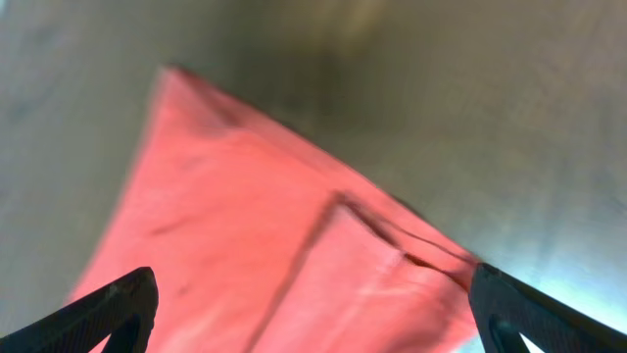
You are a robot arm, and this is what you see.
For the fingertips to be even with the red fabric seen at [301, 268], the arm must advance 11 cm.
